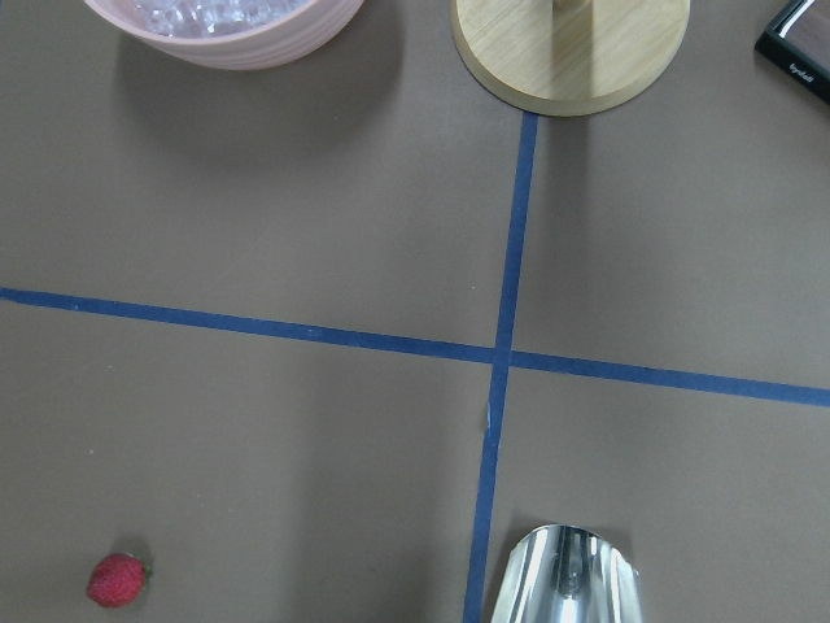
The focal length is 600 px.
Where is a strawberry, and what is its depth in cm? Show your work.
Location: (119, 576)
Endpoints: (96, 567), (137, 594)
Apparent size = √((137 − 96)² + (594 − 567)²) = 49 px
Actual size ≈ 2.9 cm
Depth = focal length × actual size / apparent size = 600 × 2.9 / 49 = 35.5 cm
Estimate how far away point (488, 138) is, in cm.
38.5
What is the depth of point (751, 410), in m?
0.349
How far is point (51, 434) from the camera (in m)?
0.398
